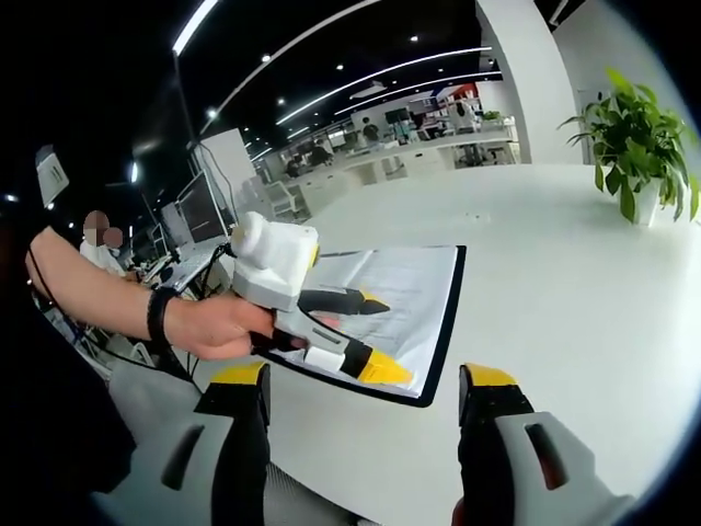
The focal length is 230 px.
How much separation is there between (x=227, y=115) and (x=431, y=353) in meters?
5.108

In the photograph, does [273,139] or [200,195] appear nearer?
[200,195]

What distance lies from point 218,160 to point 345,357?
484.2cm

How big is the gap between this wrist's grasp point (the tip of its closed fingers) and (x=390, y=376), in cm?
7.8

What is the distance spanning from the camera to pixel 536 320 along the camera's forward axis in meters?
0.223

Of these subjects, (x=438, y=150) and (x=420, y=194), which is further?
(x=438, y=150)

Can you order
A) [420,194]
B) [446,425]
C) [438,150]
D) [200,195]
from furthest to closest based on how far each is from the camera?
[438,150] → [420,194] → [200,195] → [446,425]

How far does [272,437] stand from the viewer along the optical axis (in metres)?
0.211

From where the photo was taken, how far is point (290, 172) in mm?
4612

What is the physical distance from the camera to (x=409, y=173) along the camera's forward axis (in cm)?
232.7

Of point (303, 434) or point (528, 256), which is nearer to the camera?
point (303, 434)

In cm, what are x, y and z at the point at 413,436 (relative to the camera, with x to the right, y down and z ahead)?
(5.2, 16.3, 17.5)

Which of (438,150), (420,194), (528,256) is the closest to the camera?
(528,256)

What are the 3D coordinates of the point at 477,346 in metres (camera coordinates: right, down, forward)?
(0.138, 0.093, 0.235)

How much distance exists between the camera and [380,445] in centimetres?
17.8

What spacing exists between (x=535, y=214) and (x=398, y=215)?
391mm

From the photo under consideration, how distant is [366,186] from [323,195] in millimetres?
1807

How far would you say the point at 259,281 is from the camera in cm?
17.2

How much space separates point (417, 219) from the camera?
0.597 meters

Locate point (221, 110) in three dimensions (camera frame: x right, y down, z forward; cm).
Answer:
(-242.9, -278.8, 283.4)

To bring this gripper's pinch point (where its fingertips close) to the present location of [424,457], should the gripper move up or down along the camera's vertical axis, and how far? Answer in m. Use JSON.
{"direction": "down", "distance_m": 0.112}

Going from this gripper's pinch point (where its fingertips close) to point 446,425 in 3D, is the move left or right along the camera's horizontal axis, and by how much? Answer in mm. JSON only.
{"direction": "right", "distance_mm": 80}

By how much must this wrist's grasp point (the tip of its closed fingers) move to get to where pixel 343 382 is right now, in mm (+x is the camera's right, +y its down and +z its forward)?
(-23, 79, 132)

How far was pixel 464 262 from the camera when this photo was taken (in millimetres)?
374

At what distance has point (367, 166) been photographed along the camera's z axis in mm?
3032

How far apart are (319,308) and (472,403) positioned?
0.218m

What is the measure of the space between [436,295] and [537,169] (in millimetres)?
828
